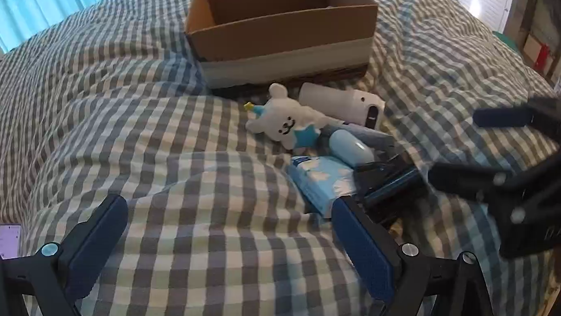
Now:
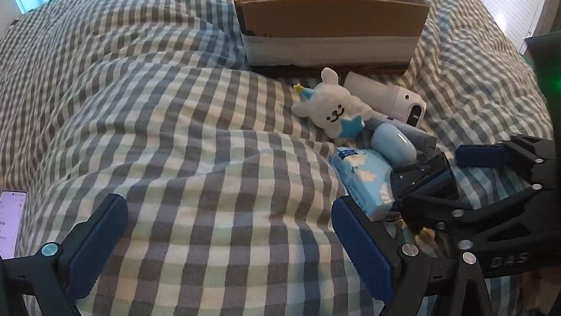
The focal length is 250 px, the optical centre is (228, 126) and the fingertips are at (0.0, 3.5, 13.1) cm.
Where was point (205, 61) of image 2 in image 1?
[166, 90]
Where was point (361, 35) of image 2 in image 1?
[310, 46]
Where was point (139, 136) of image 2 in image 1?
[104, 166]
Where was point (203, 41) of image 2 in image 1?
[165, 72]
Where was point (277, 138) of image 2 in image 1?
[225, 156]
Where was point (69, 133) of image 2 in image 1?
[50, 167]
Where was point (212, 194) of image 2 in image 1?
[159, 211]
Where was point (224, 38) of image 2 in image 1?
[186, 65]
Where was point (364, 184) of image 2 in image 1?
[318, 184]
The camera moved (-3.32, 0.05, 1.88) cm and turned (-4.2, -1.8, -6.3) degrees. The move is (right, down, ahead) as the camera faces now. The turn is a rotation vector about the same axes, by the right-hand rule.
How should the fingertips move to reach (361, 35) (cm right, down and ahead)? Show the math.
Match in image 1: (310, 46)
Lens distortion: too large to triangulate
Depth by eye ≈ 22.8 cm
Right of the camera ≈ 14.3 cm
Down from the camera ≈ -9.7 cm
Offset = (right, down, depth) − fingertips = (14.3, -9.7, 22.8) − (0.0, 3.5, 13.1) = (14.3, -13.2, 9.7) cm
Is that point where the fingertips would close? no
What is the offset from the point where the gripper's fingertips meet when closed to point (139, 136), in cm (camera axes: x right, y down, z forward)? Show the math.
Match in image 1: (104, 166)
Lens distortion: too large to triangulate
Depth by eye ≈ 15.9 cm
Right of the camera ≈ -5.9 cm
Down from the camera ≈ 0.7 cm
Offset = (right, down, depth) − fingertips = (-5.9, 0.7, 15.9) − (0.0, 3.5, 13.1) = (-5.9, -2.8, 2.8) cm
Is that point where the fingertips would close? no
